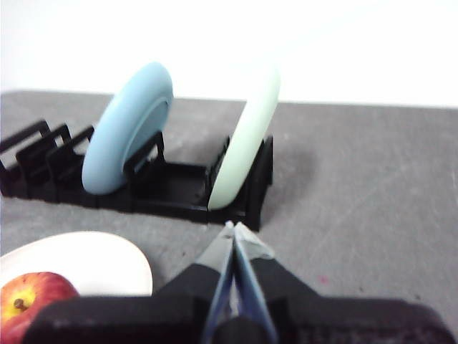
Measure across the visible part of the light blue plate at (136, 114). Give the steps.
Actual size ≈ 18.2 cm
Opposite edges: (84, 188), (167, 71)
Apparent size = sqrt((167 - 84)^2 + (188 - 71)^2) = 143 px
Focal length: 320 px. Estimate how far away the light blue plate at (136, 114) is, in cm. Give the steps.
Distance = focal length * actual size / apparent size = 320 * 18.2 / 143 = 40.7 cm
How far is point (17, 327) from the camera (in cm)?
23.7
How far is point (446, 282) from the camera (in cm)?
33.2
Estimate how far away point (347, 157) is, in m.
0.555
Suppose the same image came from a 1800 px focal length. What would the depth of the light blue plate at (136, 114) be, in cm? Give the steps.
Distance = focal length * actual size / apparent size = 1800 * 18.2 / 143 = 229.1 cm
